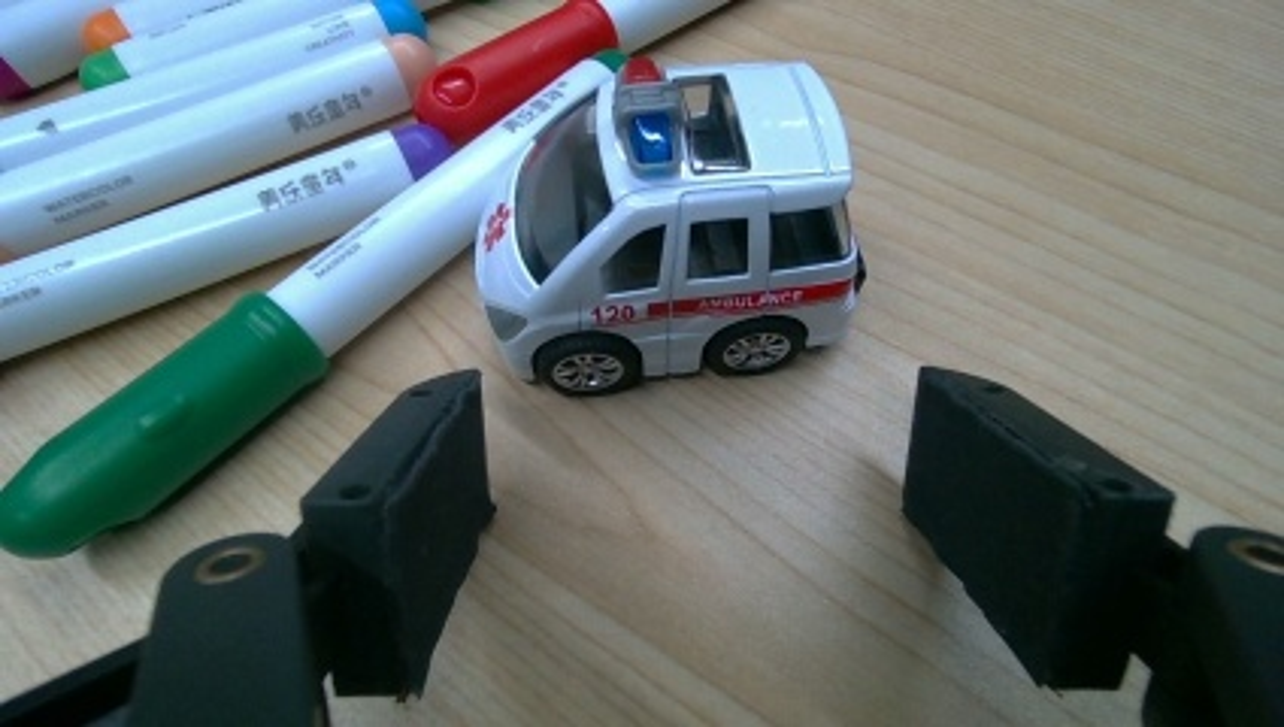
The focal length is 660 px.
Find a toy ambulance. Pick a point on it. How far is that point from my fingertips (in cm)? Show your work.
Where the fingertips would meet: pixel (692, 413), depth ≈ 11.2 cm
Toy ambulance: pixel (670, 265), depth ≈ 9.4 cm
Forward = object depth - fingertip depth = 9.4 - 11.2 = -1.8 cm
Right of the fingertips ≈ -0.5 cm
Down from the fingertips ≈ -2.2 cm
Distance = √(forward² + right² + down²) = √((-1.8)² + (-0.5)² + (-2.2)²) = 2.9 cm
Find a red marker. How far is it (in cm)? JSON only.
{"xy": [479, 86], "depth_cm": 13.5}
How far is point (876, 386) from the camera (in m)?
0.115
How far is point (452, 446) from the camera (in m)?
0.077
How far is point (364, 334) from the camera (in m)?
0.121
